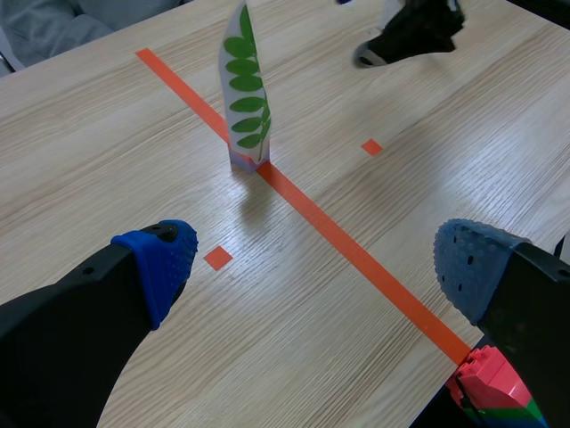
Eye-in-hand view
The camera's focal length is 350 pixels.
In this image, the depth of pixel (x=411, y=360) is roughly 0.290 m.
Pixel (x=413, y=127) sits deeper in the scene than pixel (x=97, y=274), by 0.346 m.
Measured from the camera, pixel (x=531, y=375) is 0.083 m away.
